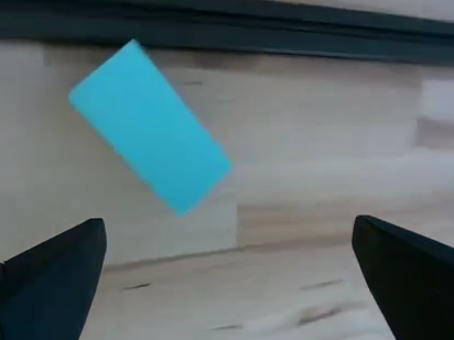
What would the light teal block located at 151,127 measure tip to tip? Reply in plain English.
The estimate for the length of the light teal block located at 151,127 is 62mm.
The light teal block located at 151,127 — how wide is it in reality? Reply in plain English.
The real width of the light teal block located at 151,127 is roughly 30mm.
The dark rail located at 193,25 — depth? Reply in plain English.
The camera sees the dark rail located at 193,25 at a depth of 145mm.
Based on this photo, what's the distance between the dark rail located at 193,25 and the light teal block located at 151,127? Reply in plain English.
The vector from the dark rail located at 193,25 to the light teal block located at 151,127 has a length of 48mm.
